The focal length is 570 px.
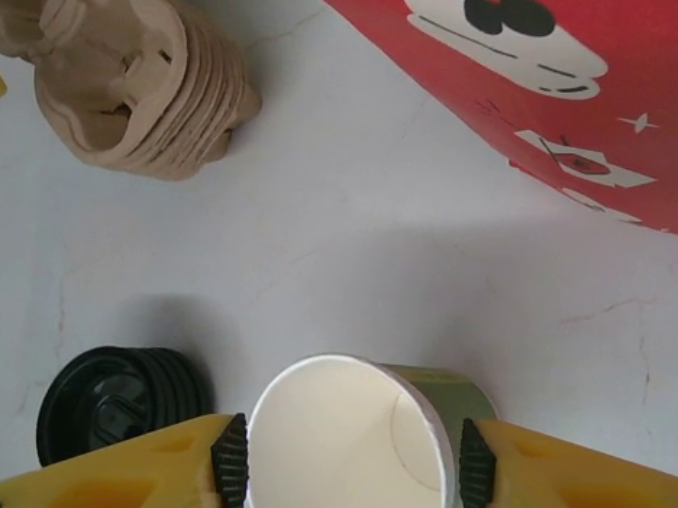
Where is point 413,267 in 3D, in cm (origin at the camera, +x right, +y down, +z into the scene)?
(4.2, 0.7, 32.3)

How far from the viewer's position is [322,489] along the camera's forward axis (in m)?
0.251

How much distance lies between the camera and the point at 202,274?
415mm

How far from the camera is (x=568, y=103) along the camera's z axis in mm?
116

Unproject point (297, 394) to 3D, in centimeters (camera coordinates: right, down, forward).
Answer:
(-1.7, 5.9, 24.0)

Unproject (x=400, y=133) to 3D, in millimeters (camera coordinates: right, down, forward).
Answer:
(37, -72, 337)

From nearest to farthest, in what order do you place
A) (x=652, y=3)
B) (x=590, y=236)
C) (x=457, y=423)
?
1. (x=652, y=3)
2. (x=457, y=423)
3. (x=590, y=236)

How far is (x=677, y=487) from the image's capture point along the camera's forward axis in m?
0.069

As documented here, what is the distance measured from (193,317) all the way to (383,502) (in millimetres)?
205

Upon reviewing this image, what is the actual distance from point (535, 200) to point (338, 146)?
0.427ft

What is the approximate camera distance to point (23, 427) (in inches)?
20.45

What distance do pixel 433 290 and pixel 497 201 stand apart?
0.059 meters

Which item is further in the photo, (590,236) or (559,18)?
(590,236)

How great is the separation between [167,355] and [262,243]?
0.325 ft

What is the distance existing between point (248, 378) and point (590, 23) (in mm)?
334

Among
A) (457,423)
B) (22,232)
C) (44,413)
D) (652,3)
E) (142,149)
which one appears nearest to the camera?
(652,3)

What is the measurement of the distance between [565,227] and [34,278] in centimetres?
48.0

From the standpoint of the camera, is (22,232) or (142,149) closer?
(142,149)

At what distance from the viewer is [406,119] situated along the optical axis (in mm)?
336

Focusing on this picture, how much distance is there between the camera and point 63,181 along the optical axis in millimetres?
531

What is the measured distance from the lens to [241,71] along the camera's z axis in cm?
35.6

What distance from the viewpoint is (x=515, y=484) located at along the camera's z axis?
7.0 cm
